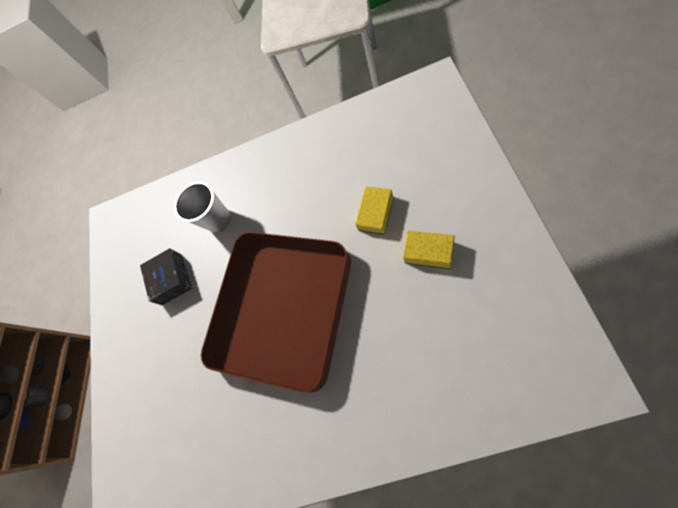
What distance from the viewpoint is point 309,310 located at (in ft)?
2.450

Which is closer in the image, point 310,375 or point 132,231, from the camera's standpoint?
point 310,375

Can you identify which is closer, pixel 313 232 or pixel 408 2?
pixel 313 232

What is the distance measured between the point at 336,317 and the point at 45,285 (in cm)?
200.7

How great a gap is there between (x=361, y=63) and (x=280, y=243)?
1498 millimetres

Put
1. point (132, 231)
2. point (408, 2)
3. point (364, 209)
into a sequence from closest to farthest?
point (364, 209) < point (132, 231) < point (408, 2)

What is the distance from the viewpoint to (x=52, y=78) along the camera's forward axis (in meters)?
2.239

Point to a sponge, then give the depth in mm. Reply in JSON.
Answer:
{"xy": [429, 249], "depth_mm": 692}

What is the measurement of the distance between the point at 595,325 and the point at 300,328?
509 mm

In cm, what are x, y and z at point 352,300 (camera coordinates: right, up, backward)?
(2.7, -9.0, -73.4)

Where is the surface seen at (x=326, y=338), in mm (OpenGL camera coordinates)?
(-23, -160, -720)

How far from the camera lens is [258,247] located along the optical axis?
0.824 metres

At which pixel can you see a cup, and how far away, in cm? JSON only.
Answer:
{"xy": [198, 204], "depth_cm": 85.3}

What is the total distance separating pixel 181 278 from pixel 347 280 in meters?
0.361

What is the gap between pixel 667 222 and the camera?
4.407ft

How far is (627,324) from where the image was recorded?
127.1 cm

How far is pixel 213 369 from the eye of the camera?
2.347 ft

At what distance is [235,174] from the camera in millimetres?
912

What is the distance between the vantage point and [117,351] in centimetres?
83.1

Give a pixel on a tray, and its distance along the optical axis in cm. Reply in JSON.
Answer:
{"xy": [278, 311], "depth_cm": 76.3}
